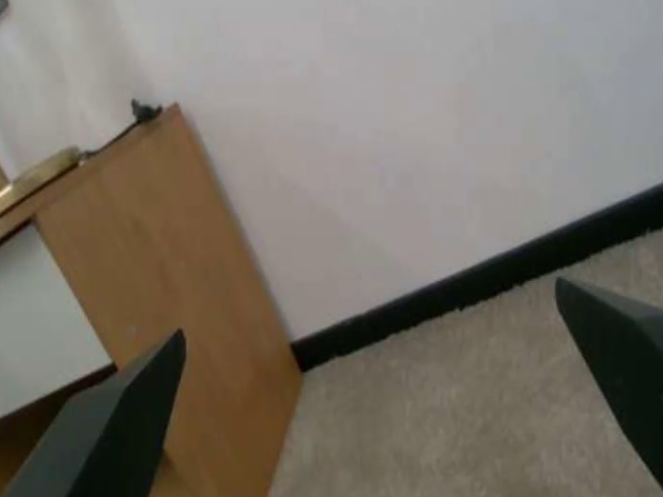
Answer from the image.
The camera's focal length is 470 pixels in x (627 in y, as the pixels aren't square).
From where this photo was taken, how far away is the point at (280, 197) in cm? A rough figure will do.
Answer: 78 centimetres
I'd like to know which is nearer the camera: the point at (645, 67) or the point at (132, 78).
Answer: The point at (645, 67)
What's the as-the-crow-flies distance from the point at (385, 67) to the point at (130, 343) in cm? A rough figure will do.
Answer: 44 centimetres
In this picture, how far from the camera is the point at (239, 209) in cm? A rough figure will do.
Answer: 81 centimetres
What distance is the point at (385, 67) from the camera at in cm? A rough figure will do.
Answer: 67 centimetres
